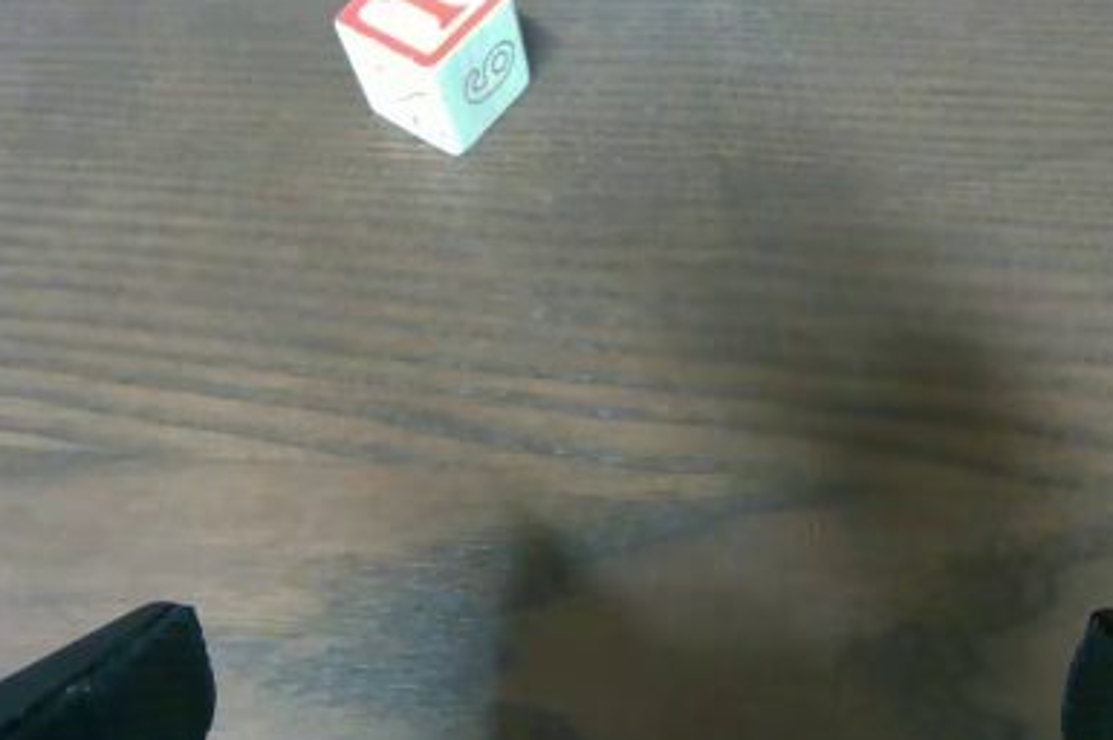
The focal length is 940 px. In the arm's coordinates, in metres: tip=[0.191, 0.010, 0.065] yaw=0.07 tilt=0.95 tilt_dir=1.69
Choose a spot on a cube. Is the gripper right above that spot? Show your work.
Cube: at (432, 39)
Going straight down, the gripper lands at: (647, 733)
Error right in the picture ≈ -0.046 m
Error up in the picture ≈ 0.136 m
Picture right, in the arm's axes = (cos(yaw), sin(yaw)) = (cos(0.07), sin(0.07)) = (0.998, 0.070)
Picture up, in the arm's axes = (-sin(yaw), cos(yaw)) = (-0.070, 0.998)
Move = error right × picture right + error up × picture up = -0.046 × (0.998, 0.070) + 0.136 × (-0.070, 0.998) = (-0.055, 0.133) m
Goal = tip + move = (0.191, 0.010) + (-0.055, 0.133) = (0.136, 0.143) m
Distance to move = √((-0.055)² + 0.133²) = 0.144 m
Lined up (within 0.02 m)? 0.144 ≥ 0.02, so no
